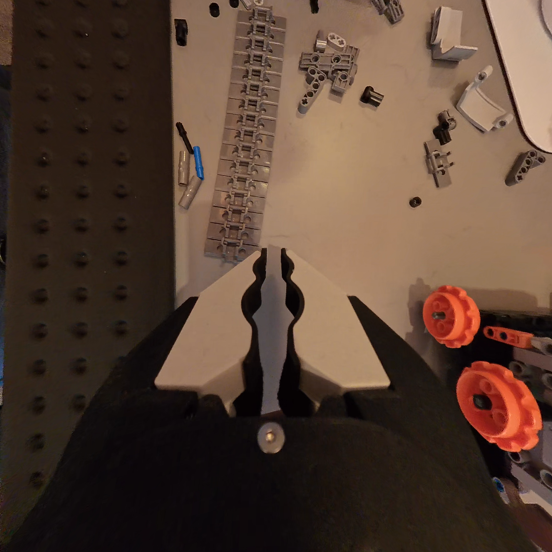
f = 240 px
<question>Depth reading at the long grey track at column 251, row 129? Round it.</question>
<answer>18 cm</answer>
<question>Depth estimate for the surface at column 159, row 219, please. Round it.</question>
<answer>16 cm</answer>
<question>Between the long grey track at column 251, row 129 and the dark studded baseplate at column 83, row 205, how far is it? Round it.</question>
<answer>13 cm</answer>
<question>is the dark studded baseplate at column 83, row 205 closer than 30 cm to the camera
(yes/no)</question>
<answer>yes</answer>
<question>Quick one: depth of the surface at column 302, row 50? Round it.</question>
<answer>19 cm</answer>
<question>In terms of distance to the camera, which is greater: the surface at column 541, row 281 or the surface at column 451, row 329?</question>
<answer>the surface at column 541, row 281</answer>
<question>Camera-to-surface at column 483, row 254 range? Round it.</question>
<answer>19 cm</answer>
